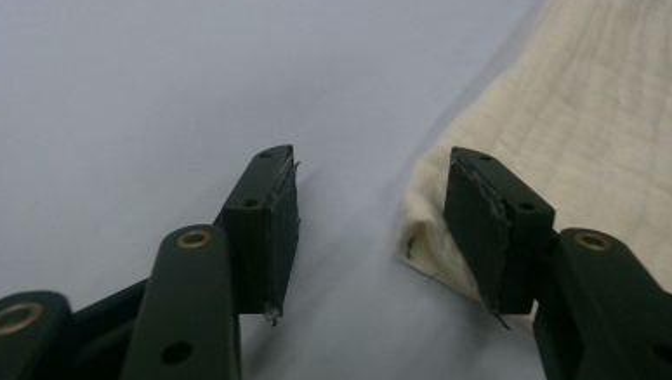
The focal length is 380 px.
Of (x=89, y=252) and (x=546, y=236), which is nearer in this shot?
(x=546, y=236)

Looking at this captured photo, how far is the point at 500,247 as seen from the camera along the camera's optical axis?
0.235 feet

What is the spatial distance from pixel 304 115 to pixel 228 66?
0.036 metres

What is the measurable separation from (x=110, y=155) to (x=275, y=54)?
68 millimetres

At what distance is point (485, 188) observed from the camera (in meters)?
0.080

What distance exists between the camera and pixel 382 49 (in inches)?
5.93

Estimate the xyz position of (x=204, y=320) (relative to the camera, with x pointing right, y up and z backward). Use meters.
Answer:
(-0.019, -0.019, -0.056)

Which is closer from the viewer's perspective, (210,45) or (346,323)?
(346,323)

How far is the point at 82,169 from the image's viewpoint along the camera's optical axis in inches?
4.56

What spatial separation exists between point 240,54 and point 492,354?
0.430 feet

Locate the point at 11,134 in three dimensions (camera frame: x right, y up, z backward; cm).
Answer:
(-10.2, 1.7, -12.0)

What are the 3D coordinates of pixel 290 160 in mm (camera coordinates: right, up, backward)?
(-12, 8, -99)

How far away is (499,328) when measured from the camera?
98 millimetres

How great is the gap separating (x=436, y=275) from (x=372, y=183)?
1.38 inches

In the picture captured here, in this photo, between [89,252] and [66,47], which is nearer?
[89,252]

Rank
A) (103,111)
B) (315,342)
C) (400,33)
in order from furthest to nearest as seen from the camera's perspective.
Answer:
(400,33) > (103,111) > (315,342)

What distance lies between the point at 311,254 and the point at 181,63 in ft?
0.292

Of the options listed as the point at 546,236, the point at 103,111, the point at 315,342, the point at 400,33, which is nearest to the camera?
the point at 546,236

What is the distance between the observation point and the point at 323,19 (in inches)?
6.18

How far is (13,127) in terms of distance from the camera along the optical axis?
0.398ft

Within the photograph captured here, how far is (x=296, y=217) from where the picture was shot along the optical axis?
0.108 m

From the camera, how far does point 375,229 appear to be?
112mm

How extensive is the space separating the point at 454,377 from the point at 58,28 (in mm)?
179
